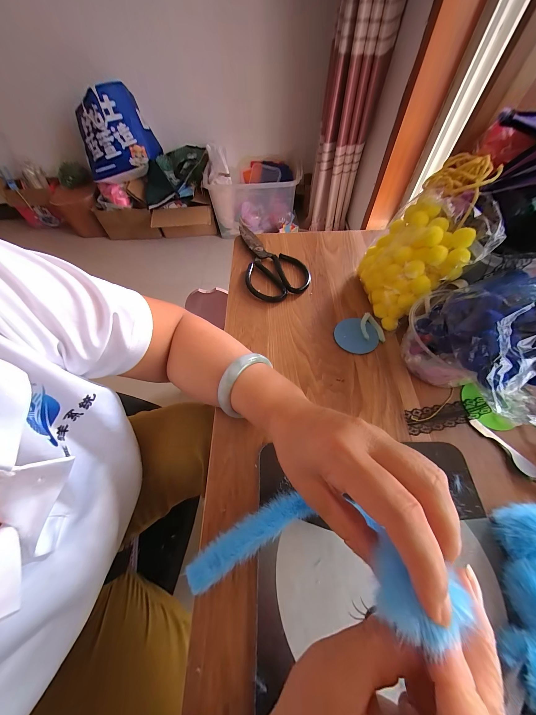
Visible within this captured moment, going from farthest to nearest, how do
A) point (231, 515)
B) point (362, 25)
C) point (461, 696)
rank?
point (362, 25) → point (231, 515) → point (461, 696)

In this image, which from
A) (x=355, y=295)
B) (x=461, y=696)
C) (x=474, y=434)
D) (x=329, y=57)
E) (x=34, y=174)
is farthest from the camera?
(x=34, y=174)

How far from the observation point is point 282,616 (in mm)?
183

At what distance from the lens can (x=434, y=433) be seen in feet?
0.82

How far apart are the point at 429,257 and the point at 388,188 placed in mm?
1002

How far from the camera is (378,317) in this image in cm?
32.0

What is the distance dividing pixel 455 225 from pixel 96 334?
390 mm

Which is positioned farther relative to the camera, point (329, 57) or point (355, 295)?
point (329, 57)

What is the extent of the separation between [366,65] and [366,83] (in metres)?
0.07

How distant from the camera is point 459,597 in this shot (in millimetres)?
106

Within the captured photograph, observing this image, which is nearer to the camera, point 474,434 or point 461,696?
point 461,696

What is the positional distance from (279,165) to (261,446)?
5.237 feet

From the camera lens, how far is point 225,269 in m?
1.72

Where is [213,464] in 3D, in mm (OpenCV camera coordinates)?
(-59, 115, 248)

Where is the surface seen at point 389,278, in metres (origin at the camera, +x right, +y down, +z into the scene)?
(0.152, -0.098, 0.289)

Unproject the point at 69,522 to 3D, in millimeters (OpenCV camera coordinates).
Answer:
(-185, 154, 215)

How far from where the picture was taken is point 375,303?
31.8cm

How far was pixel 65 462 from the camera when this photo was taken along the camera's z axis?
0.577 ft

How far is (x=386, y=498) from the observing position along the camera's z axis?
0.347 feet

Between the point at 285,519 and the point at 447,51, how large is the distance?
3.906 feet

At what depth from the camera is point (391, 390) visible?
27.9cm

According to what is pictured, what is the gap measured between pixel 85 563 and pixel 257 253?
17.11 inches

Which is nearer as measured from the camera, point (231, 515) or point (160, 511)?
point (231, 515)
